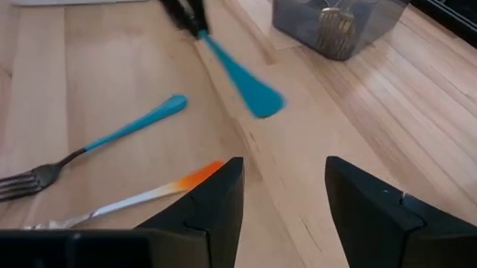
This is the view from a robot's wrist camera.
- the blue handle near [176, 103] depth estimate: 28 cm
- Image-frame vertical shift to point the fingers at the slim blue-handled fork near [18, 186]: down
- lateral correction for the slim blue-handled fork near [18, 186]: 18 cm left
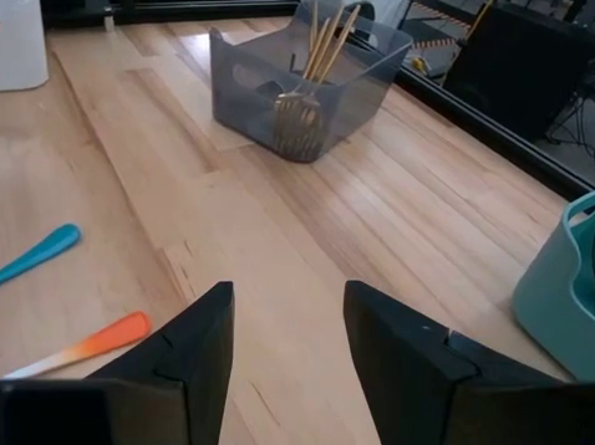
- the blue handle near [65, 235] depth estimate: 27 cm
- lateral correction for the blue handle near [65, 235]: 14 cm left
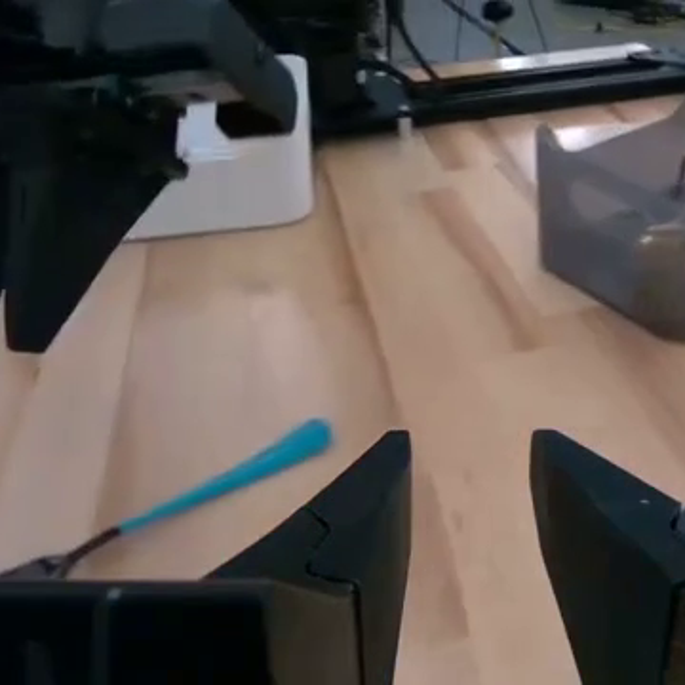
- the slim blue-handled fork depth estimate: 28 cm
- lateral correction for the slim blue-handled fork: 6 cm left
